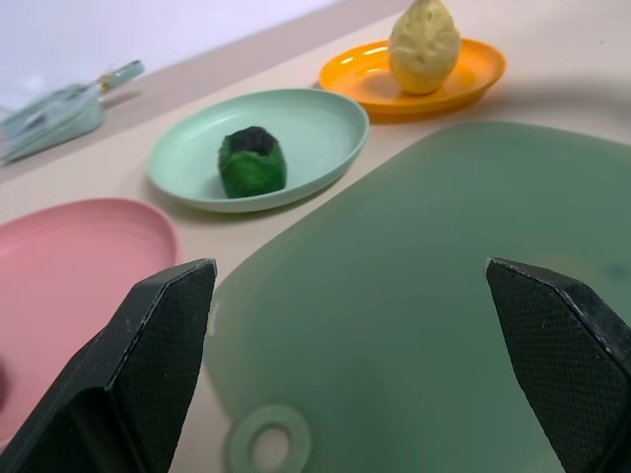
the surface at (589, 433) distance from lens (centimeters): 6.4
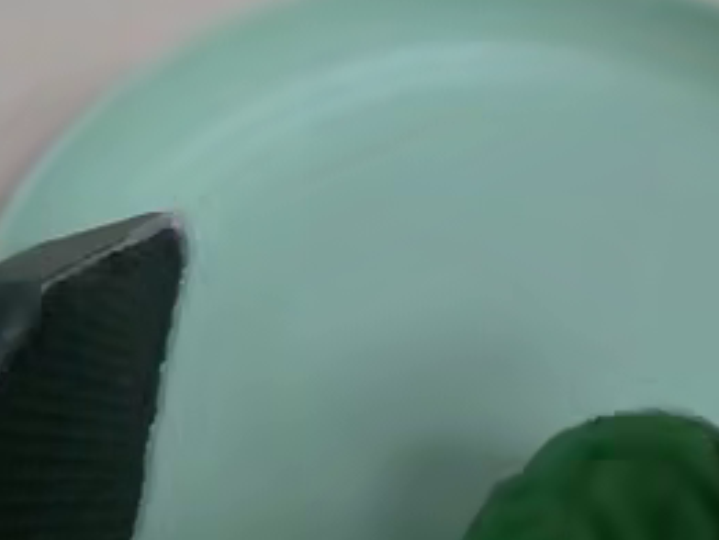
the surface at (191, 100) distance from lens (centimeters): 21.0
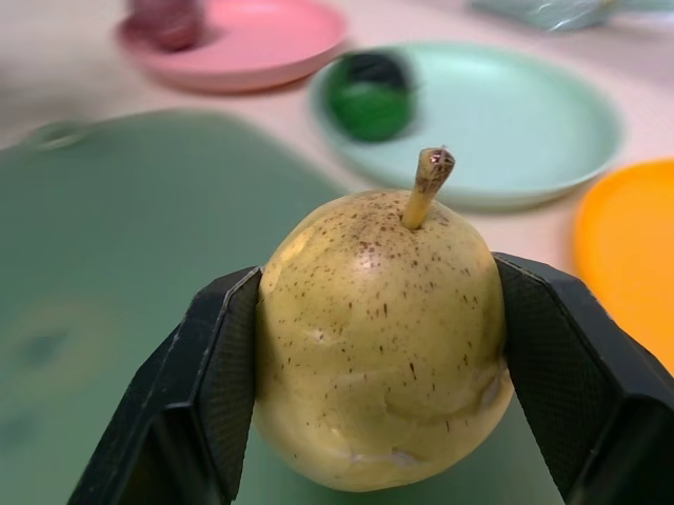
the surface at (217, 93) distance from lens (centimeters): 30.9
